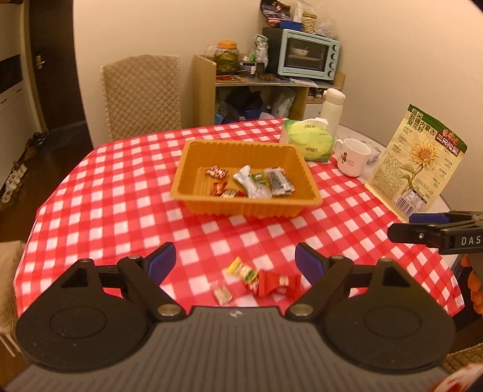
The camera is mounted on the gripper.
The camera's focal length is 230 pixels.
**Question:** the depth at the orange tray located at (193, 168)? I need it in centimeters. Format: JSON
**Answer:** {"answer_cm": 50.3}

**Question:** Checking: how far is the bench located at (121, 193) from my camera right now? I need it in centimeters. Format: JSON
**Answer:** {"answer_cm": 45.8}

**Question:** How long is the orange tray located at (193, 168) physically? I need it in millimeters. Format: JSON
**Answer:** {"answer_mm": 275}

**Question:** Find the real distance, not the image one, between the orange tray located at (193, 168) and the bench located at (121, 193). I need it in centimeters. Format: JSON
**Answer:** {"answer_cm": 17.5}

